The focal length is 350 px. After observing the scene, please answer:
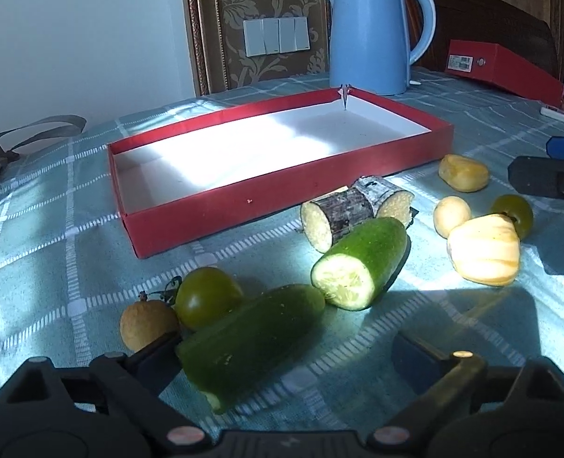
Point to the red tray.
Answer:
[252, 205]

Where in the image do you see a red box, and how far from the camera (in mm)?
(502,64), 604 mm

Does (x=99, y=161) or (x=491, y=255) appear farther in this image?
(x=99, y=161)

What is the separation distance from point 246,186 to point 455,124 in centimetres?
36.0

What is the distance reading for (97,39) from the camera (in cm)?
57.6

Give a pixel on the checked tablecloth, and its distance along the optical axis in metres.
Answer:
(41, 272), 0.214 metres

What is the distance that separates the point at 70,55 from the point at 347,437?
2.576 feet

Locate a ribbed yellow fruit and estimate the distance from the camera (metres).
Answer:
(483,255), 0.178 metres

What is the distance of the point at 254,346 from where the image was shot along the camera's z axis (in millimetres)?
132

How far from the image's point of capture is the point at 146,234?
21.2 centimetres

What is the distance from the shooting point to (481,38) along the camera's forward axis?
43.03 inches

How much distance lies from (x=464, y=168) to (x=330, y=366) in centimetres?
21.4

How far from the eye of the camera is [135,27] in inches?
23.81

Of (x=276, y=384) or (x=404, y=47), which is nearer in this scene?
(x=276, y=384)

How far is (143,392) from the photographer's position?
7.3 cm

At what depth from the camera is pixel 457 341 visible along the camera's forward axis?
0.152 metres

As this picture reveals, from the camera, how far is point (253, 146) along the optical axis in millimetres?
366

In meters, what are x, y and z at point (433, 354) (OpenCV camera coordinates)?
(0.050, 0.041, 0.102)

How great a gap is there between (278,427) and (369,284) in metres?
0.080

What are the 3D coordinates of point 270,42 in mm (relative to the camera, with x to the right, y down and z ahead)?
(-29, -439, 740)

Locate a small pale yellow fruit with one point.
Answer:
[450,214]

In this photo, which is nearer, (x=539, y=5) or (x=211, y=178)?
(x=211, y=178)

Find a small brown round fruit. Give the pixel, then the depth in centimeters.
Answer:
(147, 322), 14.6 centimeters
